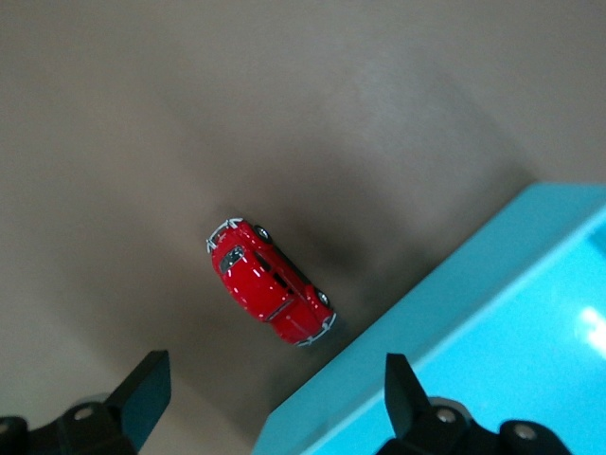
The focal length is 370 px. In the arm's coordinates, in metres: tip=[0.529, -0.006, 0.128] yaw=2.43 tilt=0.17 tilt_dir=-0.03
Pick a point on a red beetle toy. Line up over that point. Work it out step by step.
Red beetle toy: pixel (259, 277)
Where the gripper would land: (311, 269)
Offset right in the image ≈ -0.032 m
Offset up in the image ≈ 0.005 m (as if seen from straight overhead; perspective puts the point's pixel below the landing spot)
Image right, in the arm's axes = (cos(yaw), sin(yaw)) = (cos(2.43), sin(2.43)) = (-0.757, 0.653)
Image up, in the arm's axes = (-sin(yaw), cos(yaw)) = (-0.653, -0.757)
Move = offset right · image right + offset up · image up = -0.032 · (-0.757, 0.653) + 0.005 · (-0.653, -0.757) = (0.021, -0.025) m
Target = tip + move = (0.529, -0.006) + (0.021, -0.025) = (0.550, -0.031) m
Distance to move = √(0.021² + (-0.025)²) = 0.033 m
Lined up already (within 0.02 m)? 0.033 ≥ 0.02, so no
